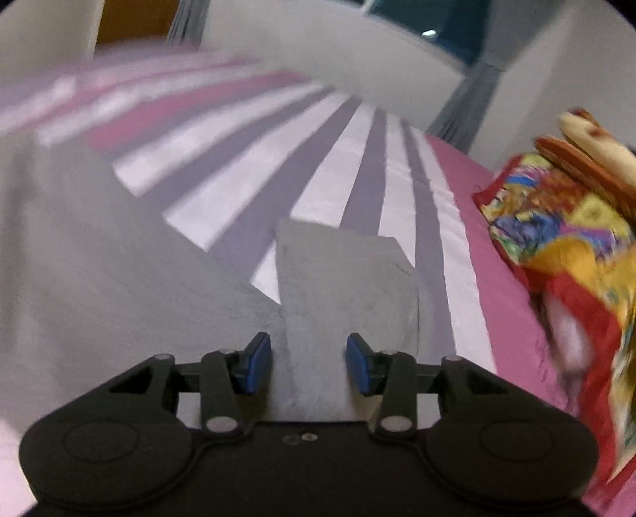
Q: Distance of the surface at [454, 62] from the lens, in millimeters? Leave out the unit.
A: 1340
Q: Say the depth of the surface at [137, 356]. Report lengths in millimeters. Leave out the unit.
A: 157
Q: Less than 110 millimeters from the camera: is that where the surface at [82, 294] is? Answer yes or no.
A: No
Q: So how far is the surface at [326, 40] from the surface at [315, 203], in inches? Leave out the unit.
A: 66.6
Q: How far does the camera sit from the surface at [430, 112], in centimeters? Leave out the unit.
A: 158.1
